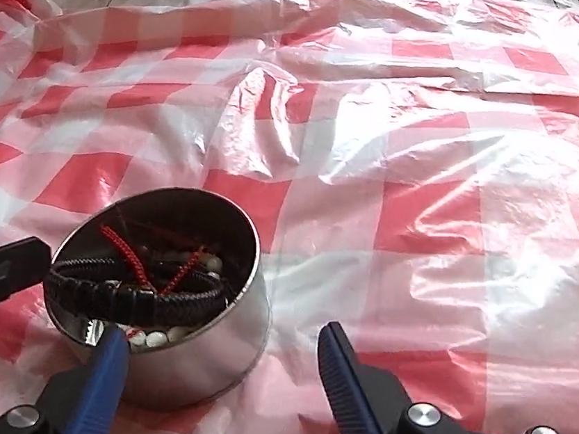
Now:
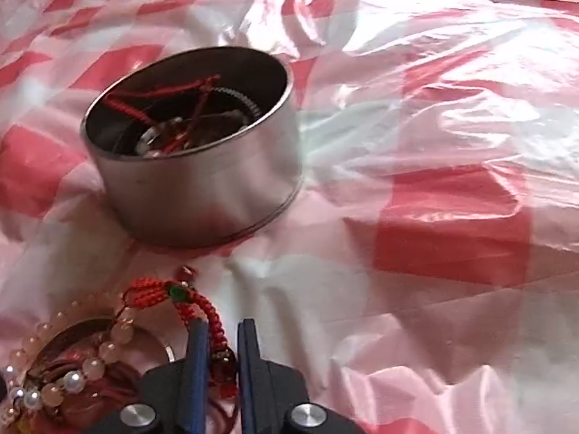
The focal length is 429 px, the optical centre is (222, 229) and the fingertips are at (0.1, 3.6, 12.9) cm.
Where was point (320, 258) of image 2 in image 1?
out of view
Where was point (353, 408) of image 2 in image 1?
out of view
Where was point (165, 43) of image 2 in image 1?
[133, 153]
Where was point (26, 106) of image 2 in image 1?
out of view
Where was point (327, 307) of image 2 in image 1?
out of view
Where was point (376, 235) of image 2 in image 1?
out of view
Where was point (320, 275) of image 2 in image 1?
out of view
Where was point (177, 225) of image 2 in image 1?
[141, 396]
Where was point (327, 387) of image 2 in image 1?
out of view
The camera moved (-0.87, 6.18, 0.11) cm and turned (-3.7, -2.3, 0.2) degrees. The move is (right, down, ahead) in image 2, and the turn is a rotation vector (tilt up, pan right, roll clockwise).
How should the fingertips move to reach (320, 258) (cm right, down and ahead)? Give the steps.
In image 1: out of view, so can't triangulate
Estimated depth: about 14.7 cm
Right of the camera = (x - centre x) * depth / focal length = (320 - 222) * 14.7 / 429 = 3.4 cm
Down from the camera = (y - centre y) * depth / focal length = (258 - 229) * 14.7 / 429 = 1.0 cm
From the fingertips = (right, down, depth) - fingertips = (3.4, 1.0, 14.7) - (0.1, 3.6, 12.9) = (3.3, -2.6, 1.8) cm
Between the fingers? no
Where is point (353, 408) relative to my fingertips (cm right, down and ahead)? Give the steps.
In image 1: out of view, so can't triangulate
Estimated depth: about 11.7 cm
Right of the camera: about 4.0 cm
Down from the camera: about 5.4 cm
From the fingertips = (right, down, depth) - fingertips = (4.0, 5.4, 11.7) - (0.1, 3.6, 12.9) = (3.9, 1.8, -1.2) cm
Between the fingers? maybe
